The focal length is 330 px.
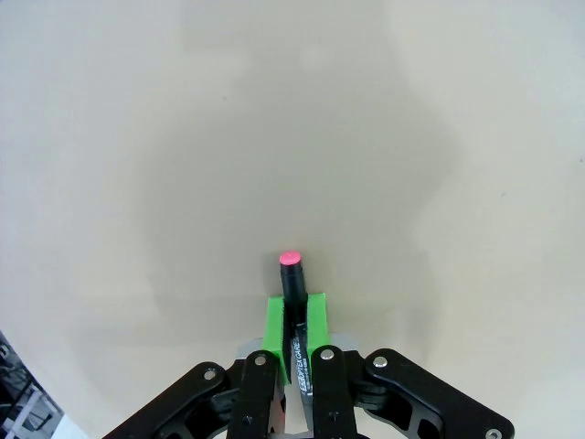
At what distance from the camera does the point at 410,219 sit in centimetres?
14.0

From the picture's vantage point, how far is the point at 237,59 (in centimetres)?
11.6

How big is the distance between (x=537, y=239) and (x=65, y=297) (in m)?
0.270

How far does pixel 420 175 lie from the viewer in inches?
5.18

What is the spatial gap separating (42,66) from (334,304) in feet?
0.616

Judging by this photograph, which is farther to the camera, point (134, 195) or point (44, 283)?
point (44, 283)

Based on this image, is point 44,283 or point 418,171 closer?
point 418,171

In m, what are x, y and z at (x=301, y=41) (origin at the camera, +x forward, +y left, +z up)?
(0.112, -0.003, 0.071)

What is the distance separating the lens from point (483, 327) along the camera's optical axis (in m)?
0.165

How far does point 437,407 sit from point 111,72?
176mm

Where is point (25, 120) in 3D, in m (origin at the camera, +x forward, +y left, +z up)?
(0.123, 0.137, 0.055)

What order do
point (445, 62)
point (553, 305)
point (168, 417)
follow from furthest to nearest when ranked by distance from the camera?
1. point (553, 305)
2. point (445, 62)
3. point (168, 417)

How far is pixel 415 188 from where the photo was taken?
0.134 m

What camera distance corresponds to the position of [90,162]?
5.22 inches

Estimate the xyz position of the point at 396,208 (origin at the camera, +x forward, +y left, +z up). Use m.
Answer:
(0.138, -0.044, 0.009)

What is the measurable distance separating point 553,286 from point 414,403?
0.440 feet

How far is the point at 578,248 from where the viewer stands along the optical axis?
14.3cm

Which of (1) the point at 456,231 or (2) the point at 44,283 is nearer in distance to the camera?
(1) the point at 456,231

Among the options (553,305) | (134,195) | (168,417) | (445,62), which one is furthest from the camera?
(553,305)

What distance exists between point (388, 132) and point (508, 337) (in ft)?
0.494

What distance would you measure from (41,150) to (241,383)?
14.5cm

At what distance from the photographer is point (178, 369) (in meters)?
0.183

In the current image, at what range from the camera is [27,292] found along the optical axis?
0.545 feet
